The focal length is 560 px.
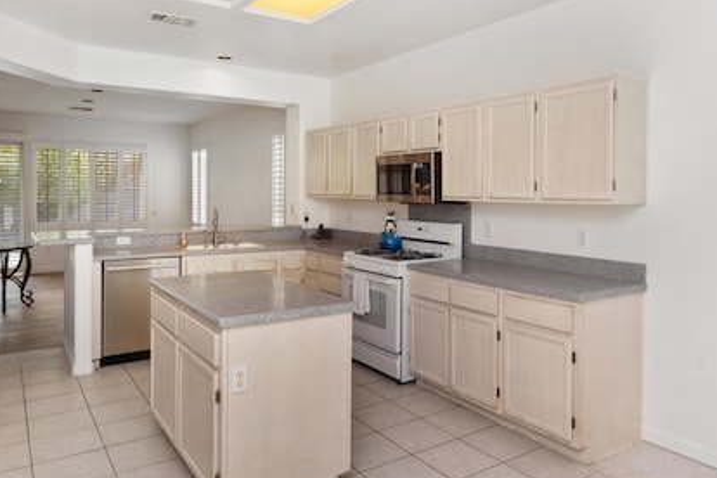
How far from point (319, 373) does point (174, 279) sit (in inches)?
46.5

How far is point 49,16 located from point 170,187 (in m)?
6.69

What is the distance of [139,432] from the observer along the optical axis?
3.43 meters

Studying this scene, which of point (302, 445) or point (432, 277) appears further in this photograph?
point (432, 277)

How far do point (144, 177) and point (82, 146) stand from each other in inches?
44.1

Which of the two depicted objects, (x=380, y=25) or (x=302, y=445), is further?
(x=380, y=25)

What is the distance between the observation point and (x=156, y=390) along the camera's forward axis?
128 inches

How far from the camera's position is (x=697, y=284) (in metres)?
2.89

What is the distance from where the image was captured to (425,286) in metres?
3.90

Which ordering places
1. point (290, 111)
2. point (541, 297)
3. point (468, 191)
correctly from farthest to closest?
point (290, 111) → point (468, 191) → point (541, 297)

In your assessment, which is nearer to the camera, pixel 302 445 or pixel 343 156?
pixel 302 445

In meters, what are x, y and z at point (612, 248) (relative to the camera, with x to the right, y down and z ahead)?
(1.51, 0.05, 3.27)

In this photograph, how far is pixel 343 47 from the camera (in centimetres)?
468

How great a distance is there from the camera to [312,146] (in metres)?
5.74

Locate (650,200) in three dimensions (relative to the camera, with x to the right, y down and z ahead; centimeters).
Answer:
(163, -22, 305)

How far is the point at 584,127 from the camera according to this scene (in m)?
3.00

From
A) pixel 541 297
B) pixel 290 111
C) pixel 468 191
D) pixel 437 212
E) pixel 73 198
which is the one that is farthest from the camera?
pixel 73 198

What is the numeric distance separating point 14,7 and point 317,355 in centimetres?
311

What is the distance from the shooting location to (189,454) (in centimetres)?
274

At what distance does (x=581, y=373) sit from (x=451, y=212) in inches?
71.6

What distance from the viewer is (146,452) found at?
125 inches

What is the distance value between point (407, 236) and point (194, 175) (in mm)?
6458

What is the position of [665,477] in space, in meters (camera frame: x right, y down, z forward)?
(1.53, 1.17, 2.80)
